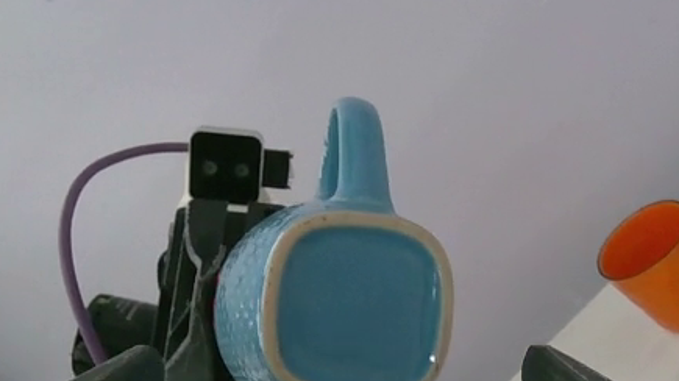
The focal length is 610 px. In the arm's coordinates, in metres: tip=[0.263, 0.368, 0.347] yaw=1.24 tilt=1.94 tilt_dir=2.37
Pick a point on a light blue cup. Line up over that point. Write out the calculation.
Light blue cup: at (334, 297)
Going straight down, the gripper lands at: (342, 358)
Error right in the picture ≈ 0.008 m
Error up in the picture ≈ 0.007 m
Picture right, in the arm's axes = (cos(yaw), sin(yaw)) = (cos(1.24), sin(1.24)) = (0.325, 0.946)
Picture up, in the arm's axes = (-sin(yaw), cos(yaw)) = (-0.946, 0.325)
Move = error right * picture right + error up * picture up = 0.008 * (0.325, 0.946) + 0.007 * (-0.946, 0.325) = (-0.004, 0.010) m
New position = tip + move = (0.263, 0.368) + (-0.004, 0.010) = (0.259, 0.378) m
Length of the move = sqrt((-0.004)^2 + 0.010^2) = 0.011 m
Lined up already (within 0.02 m)? 0.011 < 0.02, so yes
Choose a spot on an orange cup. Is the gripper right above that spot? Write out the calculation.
Orange cup: at (664, 261)
Going straight down, the gripper lands at: (342, 358)
Error right in the picture ≈ 0.120 m
Error up in the picture ≈ 0.324 m
Picture right, in the arm's axes = (cos(yaw), sin(yaw)) = (cos(1.24), sin(1.24)) = (0.325, 0.946)
Picture up, in the arm's axes = (-sin(yaw), cos(yaw)) = (-0.946, 0.325)
Move = error right * picture right + error up * picture up = 0.120 * (0.325, 0.946) + 0.324 * (-0.946, 0.325) = (-0.268, 0.219) m
New position = tip + move = (0.263, 0.368) + (-0.268, 0.219) = (-0.005, 0.587) m
Length of the move = sqrt((-0.268)^2 + 0.219^2) = 0.346 m
Lined up (within 0.02 m)? 0.346 >= 0.02, so no
